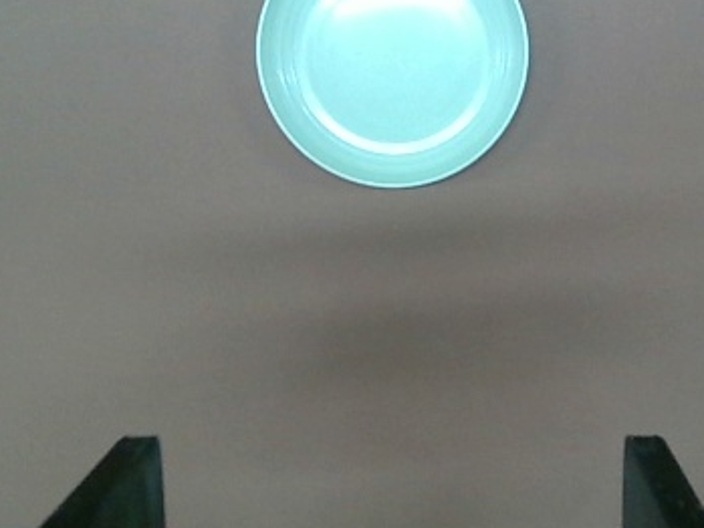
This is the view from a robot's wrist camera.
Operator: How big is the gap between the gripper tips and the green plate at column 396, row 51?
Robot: 44.7 cm.
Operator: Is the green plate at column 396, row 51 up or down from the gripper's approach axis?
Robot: Up.
